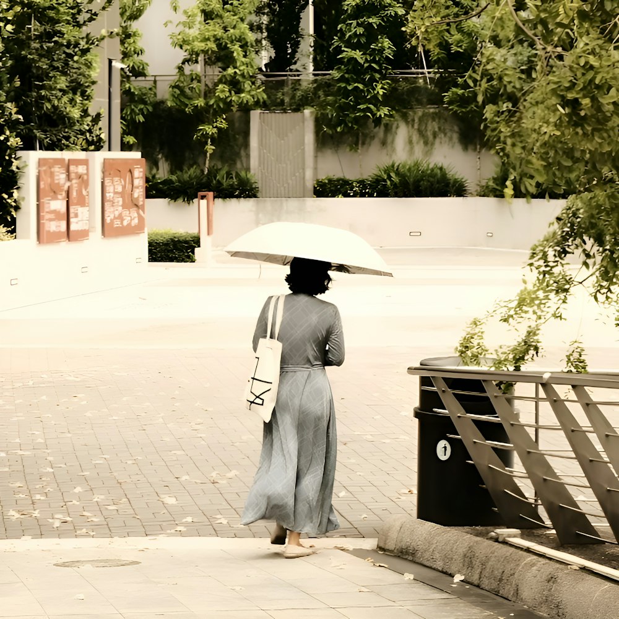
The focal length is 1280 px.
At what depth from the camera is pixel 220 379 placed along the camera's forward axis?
1322 cm

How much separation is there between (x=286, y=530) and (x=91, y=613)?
1.92 m

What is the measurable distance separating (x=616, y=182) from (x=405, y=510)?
2992 mm

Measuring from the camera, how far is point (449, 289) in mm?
24172

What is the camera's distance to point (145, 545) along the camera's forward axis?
7047 mm

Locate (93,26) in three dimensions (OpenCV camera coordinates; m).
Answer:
(-4.28, -5.61, 25.41)

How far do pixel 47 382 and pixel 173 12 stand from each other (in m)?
28.7

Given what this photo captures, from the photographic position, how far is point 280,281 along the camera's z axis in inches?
1003

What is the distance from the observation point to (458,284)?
83.3 feet

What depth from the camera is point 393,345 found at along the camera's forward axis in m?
16.0

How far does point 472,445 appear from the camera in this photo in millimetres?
6422

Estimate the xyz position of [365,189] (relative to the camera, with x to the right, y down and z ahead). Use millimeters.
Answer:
(1680, -3611, 38438)

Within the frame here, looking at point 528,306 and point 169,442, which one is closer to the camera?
point 528,306

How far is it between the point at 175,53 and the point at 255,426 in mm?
31073

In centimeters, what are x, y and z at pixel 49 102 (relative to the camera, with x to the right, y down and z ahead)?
(-465, -370, 2289)

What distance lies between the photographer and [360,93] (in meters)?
38.4

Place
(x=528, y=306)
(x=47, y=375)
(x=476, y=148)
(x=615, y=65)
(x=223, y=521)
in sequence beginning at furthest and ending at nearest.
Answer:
(x=476, y=148), (x=47, y=375), (x=223, y=521), (x=528, y=306), (x=615, y=65)

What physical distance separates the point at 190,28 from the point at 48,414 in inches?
1154

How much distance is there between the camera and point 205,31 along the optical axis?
38.3 meters

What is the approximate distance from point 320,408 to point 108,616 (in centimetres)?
192

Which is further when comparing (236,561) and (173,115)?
(173,115)

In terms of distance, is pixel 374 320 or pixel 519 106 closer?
pixel 519 106

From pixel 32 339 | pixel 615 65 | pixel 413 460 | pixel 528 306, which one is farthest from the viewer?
pixel 32 339
